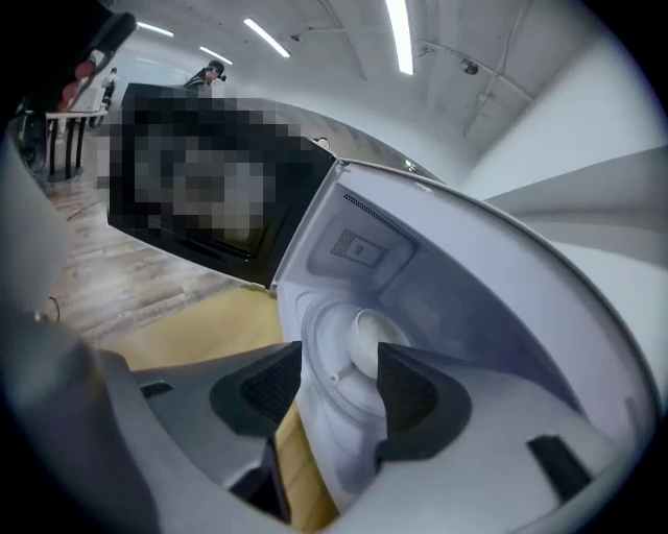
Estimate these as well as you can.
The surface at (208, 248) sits 207 mm from the camera.
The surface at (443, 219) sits 77 mm from the camera.
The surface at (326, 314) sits 255 mm from the camera.
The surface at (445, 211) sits 77 mm from the camera.
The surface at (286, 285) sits 258 mm from the camera.
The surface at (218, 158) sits 150 mm from the camera.
